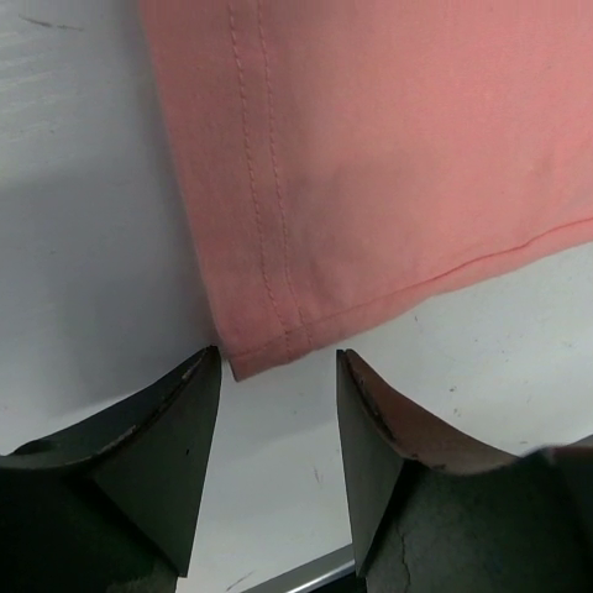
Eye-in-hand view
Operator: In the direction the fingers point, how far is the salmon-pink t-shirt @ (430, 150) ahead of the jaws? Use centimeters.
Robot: 3.7 centimetres
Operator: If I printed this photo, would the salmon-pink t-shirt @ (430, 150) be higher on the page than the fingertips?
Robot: yes
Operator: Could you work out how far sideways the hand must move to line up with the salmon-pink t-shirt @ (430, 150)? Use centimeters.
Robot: right 4.4 centimetres
